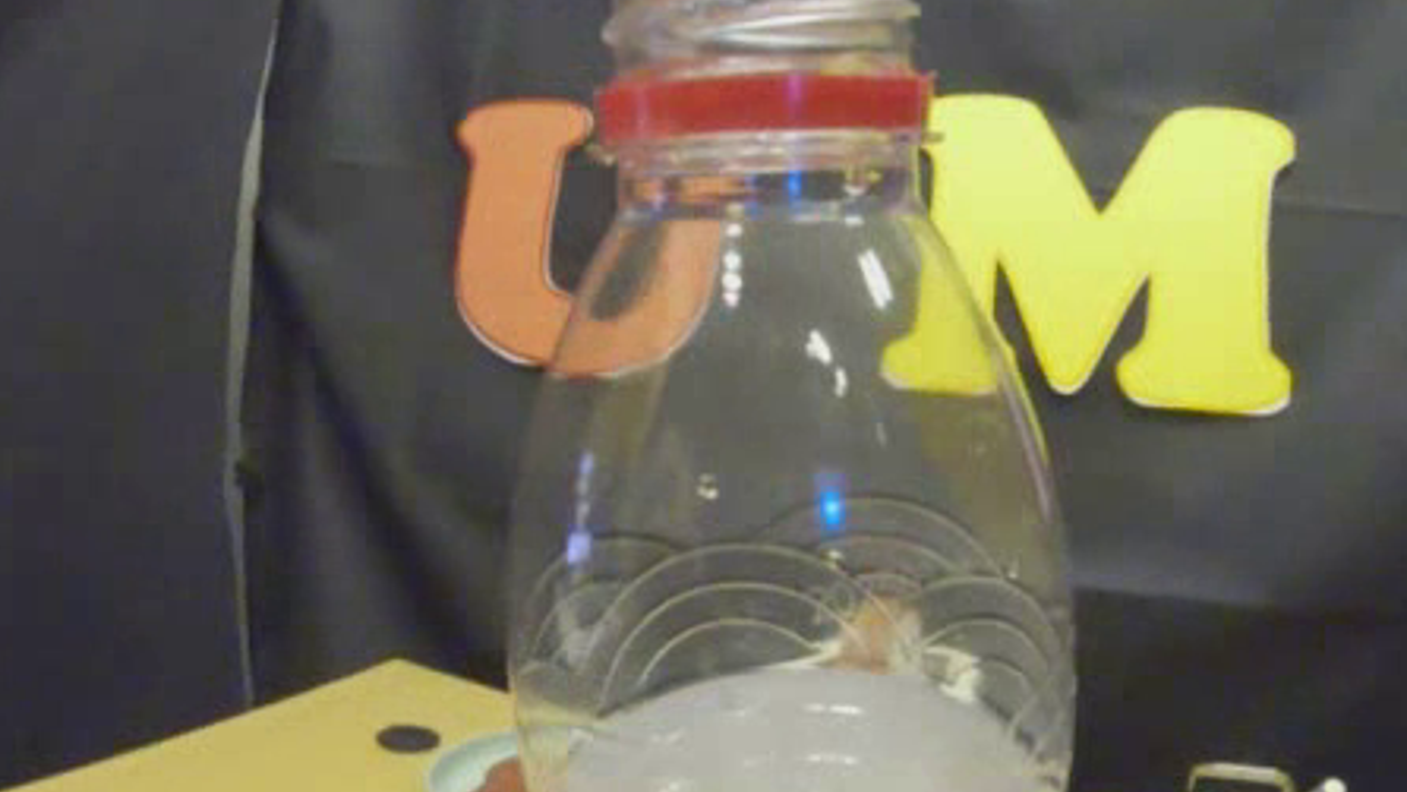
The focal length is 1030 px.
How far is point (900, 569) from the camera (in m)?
0.086
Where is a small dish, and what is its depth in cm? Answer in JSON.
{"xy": [468, 755], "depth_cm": 71.3}
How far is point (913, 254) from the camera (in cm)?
9.1
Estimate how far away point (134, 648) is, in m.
0.992
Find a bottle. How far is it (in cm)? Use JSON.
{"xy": [790, 661], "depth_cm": 8.6}
